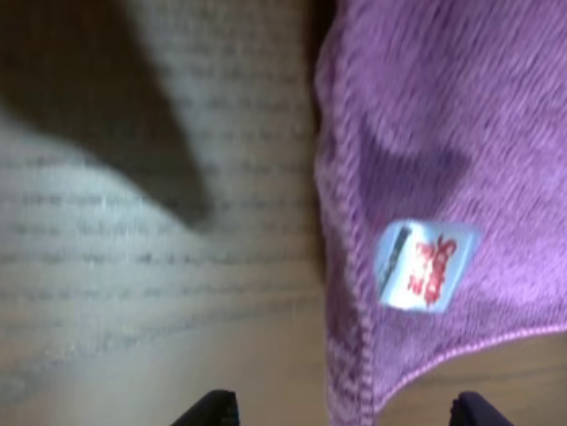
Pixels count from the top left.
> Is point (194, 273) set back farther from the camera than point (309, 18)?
yes
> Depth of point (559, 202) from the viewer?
Roughly 123 mm from the viewpoint.
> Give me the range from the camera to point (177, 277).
Roughly 113 mm from the viewpoint.
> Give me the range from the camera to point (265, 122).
92 mm, roughly.
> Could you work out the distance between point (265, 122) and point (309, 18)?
The distance is about 19 mm.
